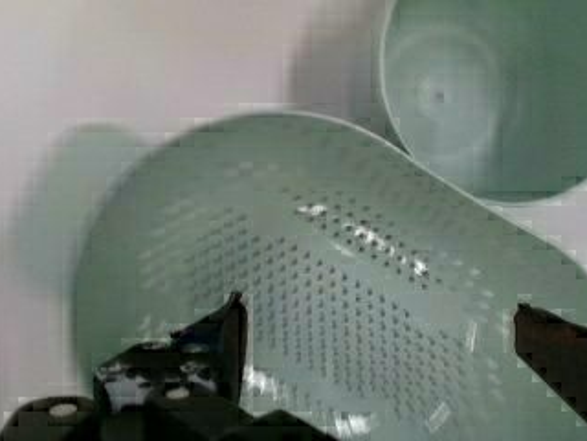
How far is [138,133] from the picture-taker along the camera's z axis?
0.302m

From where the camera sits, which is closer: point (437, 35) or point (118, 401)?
point (118, 401)

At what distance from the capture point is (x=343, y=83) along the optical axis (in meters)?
0.303

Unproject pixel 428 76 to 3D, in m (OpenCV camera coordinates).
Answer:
(0.078, -0.084, 0.333)

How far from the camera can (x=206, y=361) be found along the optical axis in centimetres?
11.5

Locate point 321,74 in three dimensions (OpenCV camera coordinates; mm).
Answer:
(15, -78, 303)

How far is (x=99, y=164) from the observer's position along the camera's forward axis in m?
0.302

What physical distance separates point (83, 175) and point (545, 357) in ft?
0.793

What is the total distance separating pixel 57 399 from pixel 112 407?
0.034ft

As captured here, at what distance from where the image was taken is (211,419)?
0.298 ft

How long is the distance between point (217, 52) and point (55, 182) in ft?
0.369

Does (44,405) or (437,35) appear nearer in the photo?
(44,405)

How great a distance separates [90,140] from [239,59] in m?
0.091

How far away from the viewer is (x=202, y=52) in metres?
0.302

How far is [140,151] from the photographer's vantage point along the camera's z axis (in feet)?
0.990

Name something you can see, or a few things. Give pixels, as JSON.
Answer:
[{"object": "round mint-green plastic cup", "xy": [514, 90]}, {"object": "pale mint-green oblong plastic strainer", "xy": [384, 304]}]

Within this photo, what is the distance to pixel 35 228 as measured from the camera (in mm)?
303
